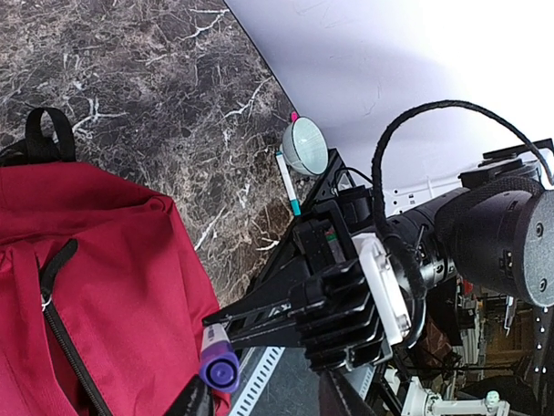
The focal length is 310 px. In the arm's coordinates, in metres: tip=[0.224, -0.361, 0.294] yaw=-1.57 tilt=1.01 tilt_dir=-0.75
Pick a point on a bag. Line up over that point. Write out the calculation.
Bag: pixel (85, 300)
Where the gripper would land: (108, 335)
Error right in the picture ≈ -0.018 m
Error up in the picture ≈ 0.024 m
Picture right, in the arm's axes = (cos(yaw), sin(yaw)) = (cos(-1.57), sin(-1.57)) = (0.001, -1.000)
Picture up, in the arm's axes = (-sin(yaw), cos(yaw)) = (1.000, 0.001)
Move = error right × picture right + error up × picture up = -0.018 × (0.001, -1.000) + 0.024 × (1.000, 0.001) = (0.024, 0.018) m
Goal = tip + move = (0.224, -0.361) + (0.024, 0.018) = (0.248, -0.343) m
Length of the move = √(0.024² + 0.018²) = 0.030 m
Lined up before moving (within 0.02 m)? 0.030 ≥ 0.02, so no
